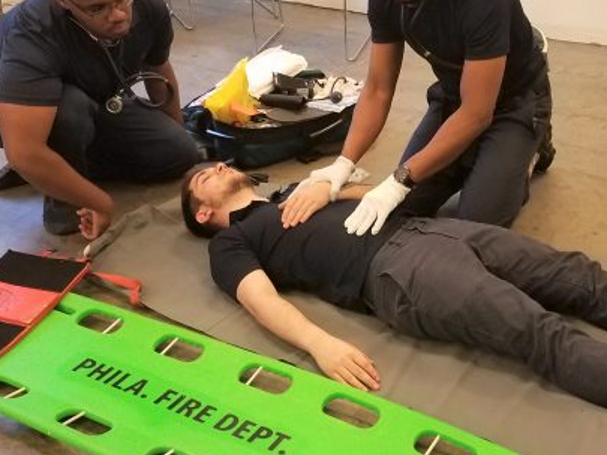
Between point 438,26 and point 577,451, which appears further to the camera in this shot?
point 438,26

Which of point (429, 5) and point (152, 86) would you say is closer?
point (429, 5)

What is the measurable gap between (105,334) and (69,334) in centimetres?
9

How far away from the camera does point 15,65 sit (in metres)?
2.25

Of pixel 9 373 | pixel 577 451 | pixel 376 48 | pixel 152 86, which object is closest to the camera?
pixel 577 451

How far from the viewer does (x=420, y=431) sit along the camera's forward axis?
5.45ft

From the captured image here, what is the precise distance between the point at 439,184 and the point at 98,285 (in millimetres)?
1047

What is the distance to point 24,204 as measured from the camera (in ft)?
9.47

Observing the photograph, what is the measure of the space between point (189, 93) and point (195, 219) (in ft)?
4.89

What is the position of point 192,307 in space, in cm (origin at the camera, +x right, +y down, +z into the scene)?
(-29, 21, 218)

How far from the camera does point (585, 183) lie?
2688 mm

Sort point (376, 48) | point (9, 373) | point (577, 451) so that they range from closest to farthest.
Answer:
point (577, 451)
point (9, 373)
point (376, 48)

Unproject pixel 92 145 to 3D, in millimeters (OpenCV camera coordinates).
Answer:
(-726, -283, 2827)

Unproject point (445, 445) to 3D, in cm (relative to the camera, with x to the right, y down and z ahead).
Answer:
(30, 46, 170)

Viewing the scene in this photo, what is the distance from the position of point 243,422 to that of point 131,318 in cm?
52

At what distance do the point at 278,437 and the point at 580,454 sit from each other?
2.03ft

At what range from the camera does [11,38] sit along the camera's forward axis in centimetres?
230

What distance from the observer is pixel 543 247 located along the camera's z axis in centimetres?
190

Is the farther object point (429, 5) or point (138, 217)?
point (138, 217)

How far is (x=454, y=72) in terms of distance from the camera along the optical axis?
2.31 meters

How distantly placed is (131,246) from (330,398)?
0.93 m

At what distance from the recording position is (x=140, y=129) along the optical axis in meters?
2.75

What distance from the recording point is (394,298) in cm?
187
